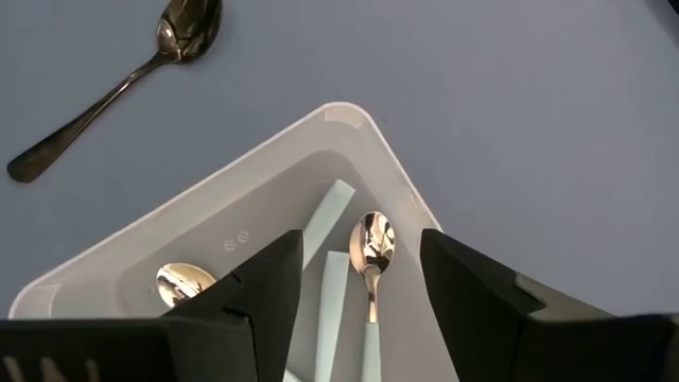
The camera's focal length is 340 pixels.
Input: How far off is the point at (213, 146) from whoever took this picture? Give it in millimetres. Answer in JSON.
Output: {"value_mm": 225}
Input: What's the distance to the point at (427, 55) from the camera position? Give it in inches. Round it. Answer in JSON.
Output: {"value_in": 10}
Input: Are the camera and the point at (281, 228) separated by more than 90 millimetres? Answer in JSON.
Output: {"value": true}
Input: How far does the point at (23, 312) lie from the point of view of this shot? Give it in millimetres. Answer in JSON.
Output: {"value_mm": 150}
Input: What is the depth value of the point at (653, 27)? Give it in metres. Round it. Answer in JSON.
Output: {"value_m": 0.27}
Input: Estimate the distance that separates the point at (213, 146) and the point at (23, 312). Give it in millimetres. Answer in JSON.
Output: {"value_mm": 125}
